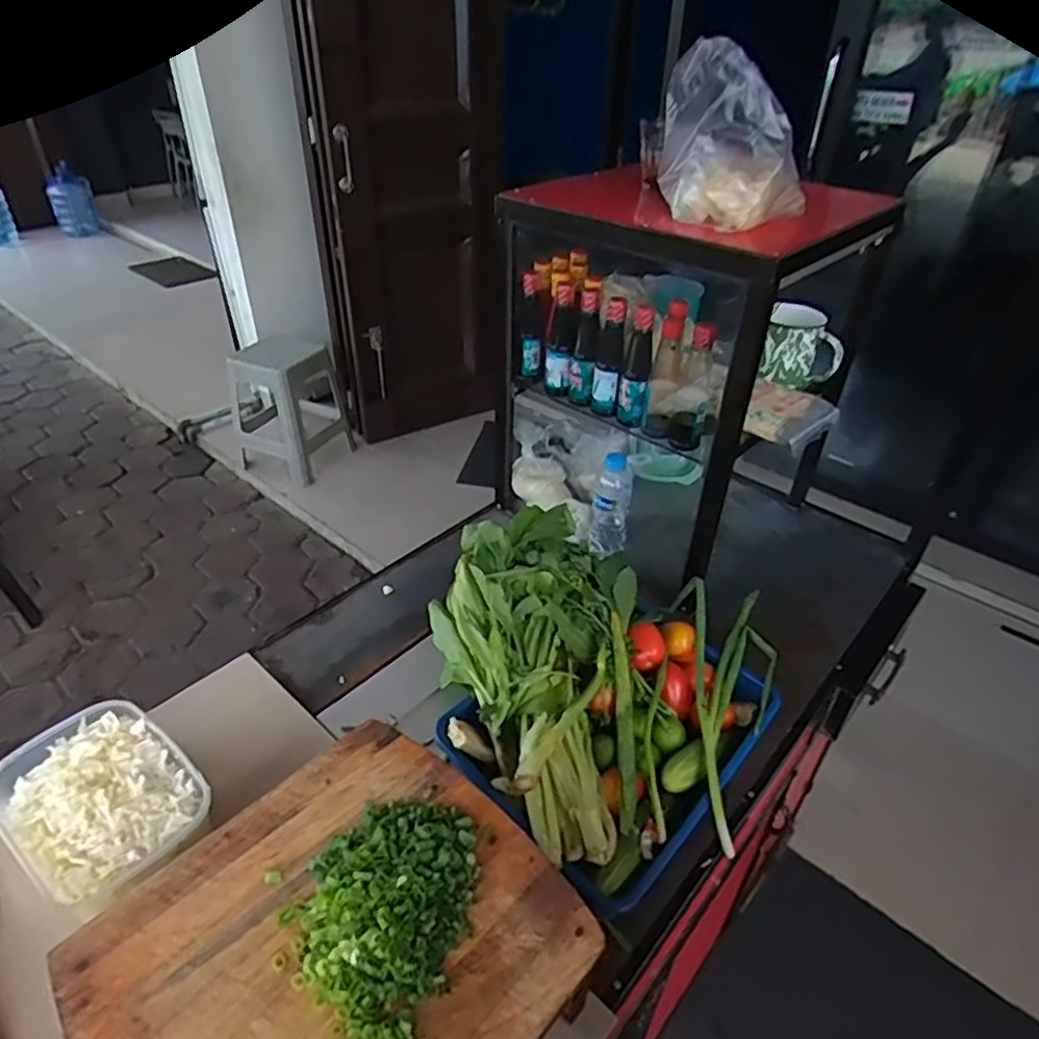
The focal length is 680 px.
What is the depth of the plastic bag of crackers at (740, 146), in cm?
74.1
